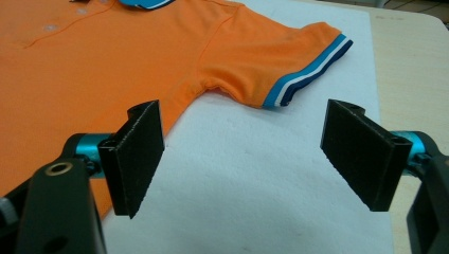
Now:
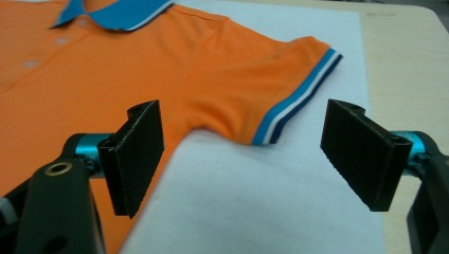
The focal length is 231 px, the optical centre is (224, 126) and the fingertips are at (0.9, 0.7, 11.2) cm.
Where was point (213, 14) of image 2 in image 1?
[229, 1]
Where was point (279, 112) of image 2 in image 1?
[290, 80]
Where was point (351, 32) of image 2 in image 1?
[361, 26]
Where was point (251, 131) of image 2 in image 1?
[263, 94]
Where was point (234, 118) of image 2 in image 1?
[247, 83]
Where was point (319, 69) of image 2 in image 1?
[330, 51]
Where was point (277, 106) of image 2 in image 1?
[289, 75]
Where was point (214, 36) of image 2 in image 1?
[229, 19]
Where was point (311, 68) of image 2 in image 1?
[322, 49]
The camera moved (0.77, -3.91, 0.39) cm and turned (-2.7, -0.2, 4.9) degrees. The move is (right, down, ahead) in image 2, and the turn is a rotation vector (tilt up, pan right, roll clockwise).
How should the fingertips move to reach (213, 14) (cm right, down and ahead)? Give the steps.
Same point in image 1: (229, 1)
Lens distortion: small
Without the rotation = (229, 1) rotated by (2.7, 0.2, -4.9) degrees = (218, -13)
Parallax in y = -13 - 14 = -27 px
Pixels from centre = -13 - 126 = -139 px
Depth = (focal length * move down - pixels from centre * move ahead) / parallax = (231 * (-3.91) - (-139) * 0.39) / (-27) = (-903.21 - (-54.21)) / (-27) = -849 / (-27) = 31.4 cm
Right of the camera: about -1.5 cm
Down from the camera: about -15.4 cm
Offset = (right, down, depth) - fingertips = (-1.5, -15.4, 31.4) - (0.9, 0.7, 11.2) = (-2.4, -16.1, 20.2) cm
Between the fingers? no
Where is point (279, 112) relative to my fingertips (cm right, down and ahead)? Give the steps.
Same point in image 1: (290, 80)
Lens distortion: small
Without the rotation = (290, 80) rotated by (2.7, 0.2, -4.9) degrees = (287, 63)
Parallax in y = 63 - 112 = -49 px
Pixels from centre = 63 - 126 = -63 px
Depth = (focal length * move down - pixels from centre * move ahead) / parallax = (231 * (-3.91) - (-63) * 0.39) / (-49) = (-903.21 - (-24.57)) / (-49) = -878.64 / (-49) = 17.9 cm
Right of the camera = (x - centre x) * depth / focal length = (279 - 224) * 17.9 / 231 = 4.3 cm
Down from the camera = (y - centre y) * depth / focal length = (112 - 126) * 17.9 / 231 = -1.1 cm
Offset = (right, down, depth) - fingertips = (4.3, -1.1, 17.9) - (0.9, 0.7, 11.2) = (3.4, -1.8, 6.7) cm
Between the fingers? no
